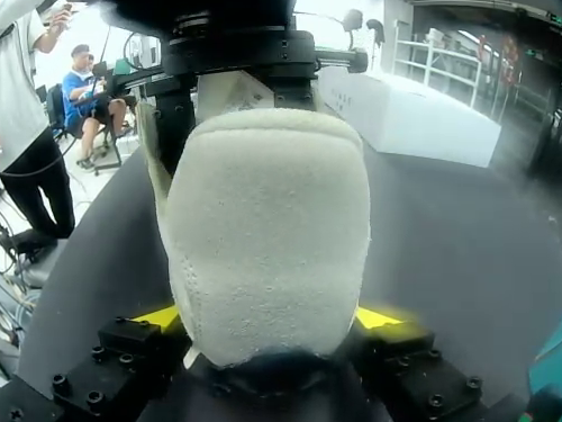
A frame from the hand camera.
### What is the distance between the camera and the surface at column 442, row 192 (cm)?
That's 25.0cm.

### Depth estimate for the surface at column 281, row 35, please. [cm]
Roughly 9.5cm.

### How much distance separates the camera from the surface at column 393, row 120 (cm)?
The camera is 28.9cm from the surface at column 393, row 120.

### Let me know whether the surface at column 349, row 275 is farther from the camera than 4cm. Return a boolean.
True

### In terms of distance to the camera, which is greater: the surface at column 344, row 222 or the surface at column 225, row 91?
The surface at column 225, row 91 is deeper.

